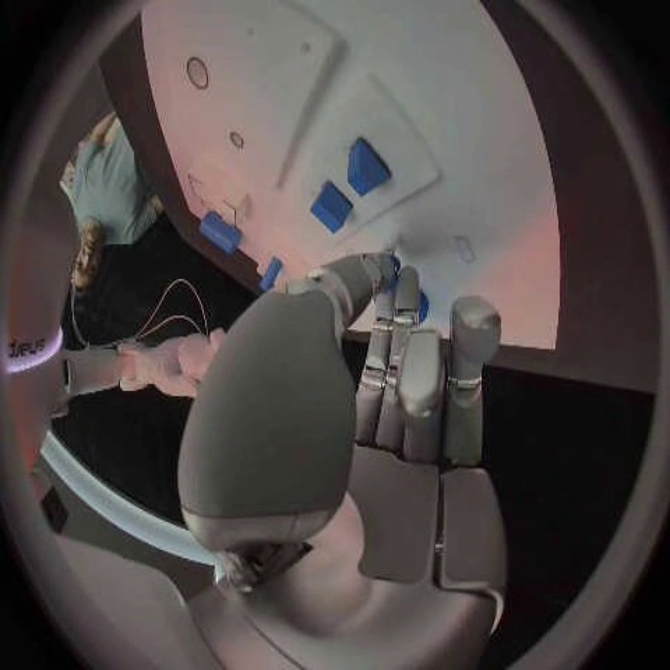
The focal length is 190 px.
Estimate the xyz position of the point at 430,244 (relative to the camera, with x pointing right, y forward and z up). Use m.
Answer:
(0.068, 0.125, 0.054)

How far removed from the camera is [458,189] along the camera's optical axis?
7.9cm

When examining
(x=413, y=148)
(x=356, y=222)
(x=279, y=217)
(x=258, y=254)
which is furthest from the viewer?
(x=258, y=254)

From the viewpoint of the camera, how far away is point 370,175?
8.1 cm

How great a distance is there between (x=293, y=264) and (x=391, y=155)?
22.2 cm

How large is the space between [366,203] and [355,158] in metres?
0.037

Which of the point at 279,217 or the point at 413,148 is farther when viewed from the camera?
the point at 279,217

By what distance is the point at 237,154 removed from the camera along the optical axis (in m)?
0.119

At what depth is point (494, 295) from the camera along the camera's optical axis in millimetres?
123

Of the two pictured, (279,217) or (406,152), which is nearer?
(406,152)

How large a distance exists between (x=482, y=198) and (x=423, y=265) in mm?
75

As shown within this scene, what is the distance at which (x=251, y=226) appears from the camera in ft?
0.788

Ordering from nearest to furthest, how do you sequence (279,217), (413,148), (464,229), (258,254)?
1. (413,148)
2. (464,229)
3. (279,217)
4. (258,254)

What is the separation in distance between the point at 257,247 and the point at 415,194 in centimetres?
27.3

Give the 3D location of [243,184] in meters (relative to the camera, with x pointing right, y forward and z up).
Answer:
(-0.097, 0.159, 0.125)

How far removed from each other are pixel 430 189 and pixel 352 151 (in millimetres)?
47

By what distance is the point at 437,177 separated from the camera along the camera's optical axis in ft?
0.265

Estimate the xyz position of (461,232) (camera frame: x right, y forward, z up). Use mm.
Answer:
(79, 101, 54)

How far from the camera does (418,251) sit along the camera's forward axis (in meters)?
0.138

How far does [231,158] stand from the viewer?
126mm

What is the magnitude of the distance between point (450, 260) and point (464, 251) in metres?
0.017

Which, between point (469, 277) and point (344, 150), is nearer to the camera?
point (344, 150)

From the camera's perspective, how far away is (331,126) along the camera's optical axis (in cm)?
7.7
